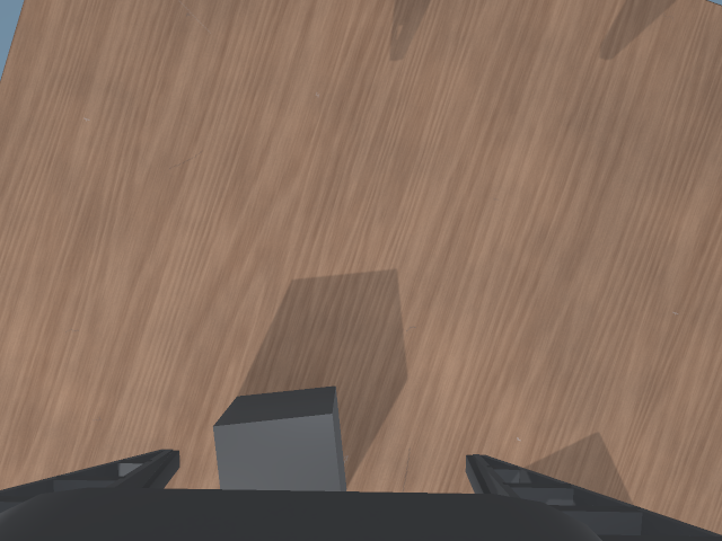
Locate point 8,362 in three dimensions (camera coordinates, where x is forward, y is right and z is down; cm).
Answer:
(22.6, -17.3, 4.5)

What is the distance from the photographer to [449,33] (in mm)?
223

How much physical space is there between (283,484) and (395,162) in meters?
0.153

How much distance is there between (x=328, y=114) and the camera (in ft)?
0.734

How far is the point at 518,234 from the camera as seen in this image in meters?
0.228

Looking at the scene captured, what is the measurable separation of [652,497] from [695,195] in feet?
0.504

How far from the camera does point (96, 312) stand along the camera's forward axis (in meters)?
0.226

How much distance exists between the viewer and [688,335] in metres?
0.231

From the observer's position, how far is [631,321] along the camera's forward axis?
23.0 centimetres

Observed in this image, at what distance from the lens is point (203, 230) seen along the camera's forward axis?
225mm

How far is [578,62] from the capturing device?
22.5 cm

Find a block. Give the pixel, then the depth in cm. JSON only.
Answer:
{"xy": [281, 442], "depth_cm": 19.0}

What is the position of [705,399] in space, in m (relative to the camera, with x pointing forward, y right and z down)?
(0.233, 0.174, 0.065)

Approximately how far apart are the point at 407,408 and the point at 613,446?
0.106 meters

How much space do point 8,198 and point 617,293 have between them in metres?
0.302
